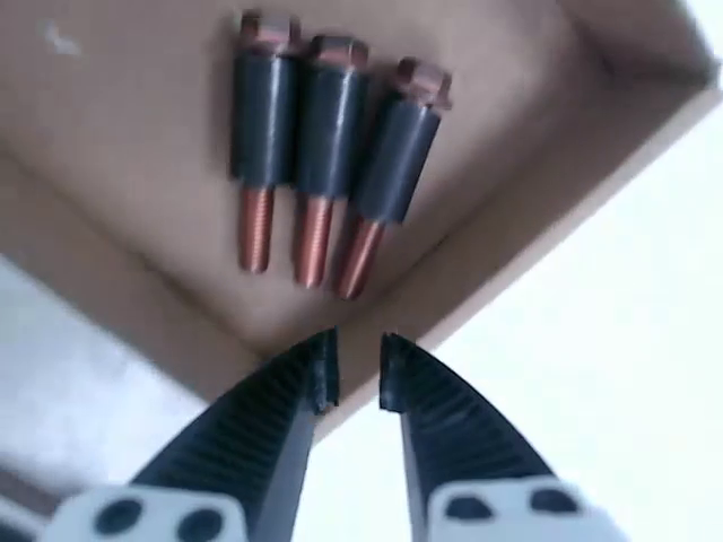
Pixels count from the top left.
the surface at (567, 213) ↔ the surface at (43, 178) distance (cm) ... 15.0
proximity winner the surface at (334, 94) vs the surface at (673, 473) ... surface at (334, 94)
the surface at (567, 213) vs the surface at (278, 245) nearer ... surface at (567, 213)
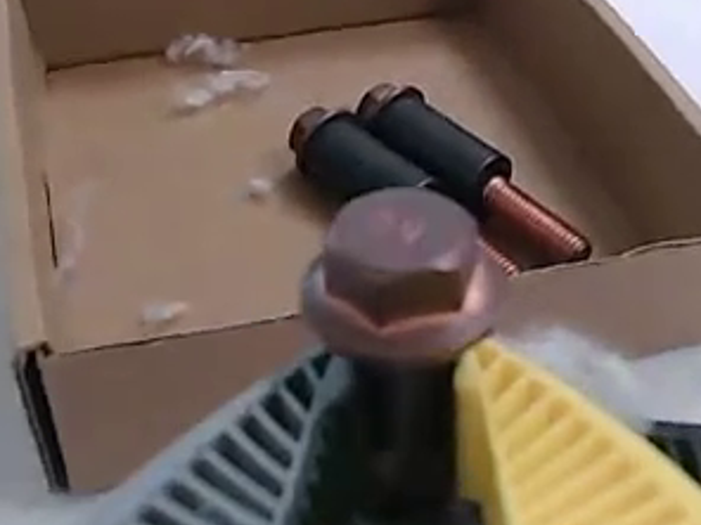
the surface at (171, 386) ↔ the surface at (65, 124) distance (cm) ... 10.5
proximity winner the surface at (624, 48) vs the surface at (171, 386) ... surface at (171, 386)
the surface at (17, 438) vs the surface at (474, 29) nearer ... surface at (17, 438)
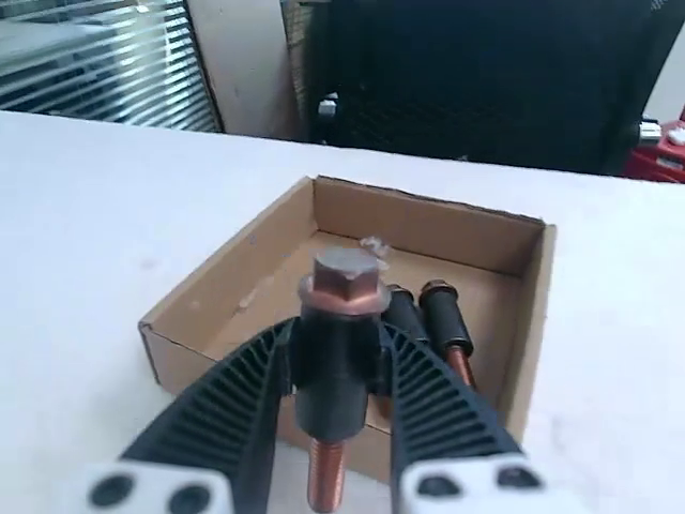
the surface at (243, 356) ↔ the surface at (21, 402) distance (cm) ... 17.5
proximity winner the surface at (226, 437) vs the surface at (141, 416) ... surface at (226, 437)
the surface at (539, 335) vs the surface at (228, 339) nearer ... surface at (539, 335)
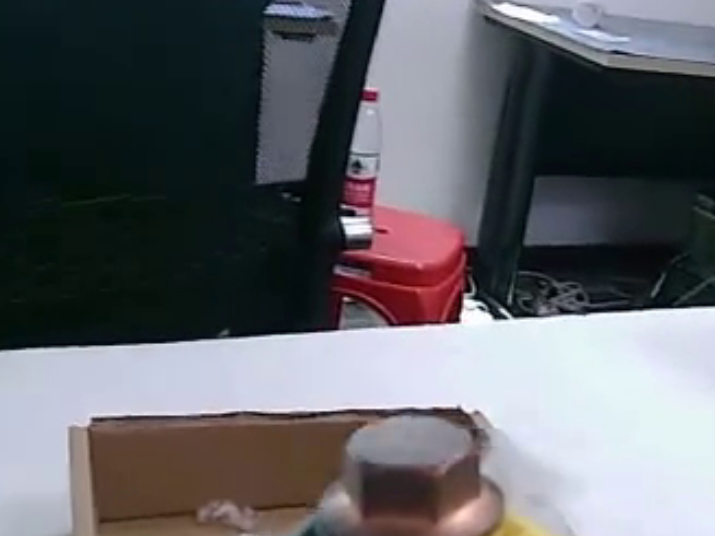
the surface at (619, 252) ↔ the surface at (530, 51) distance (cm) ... 59.7
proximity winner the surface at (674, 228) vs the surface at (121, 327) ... surface at (121, 327)
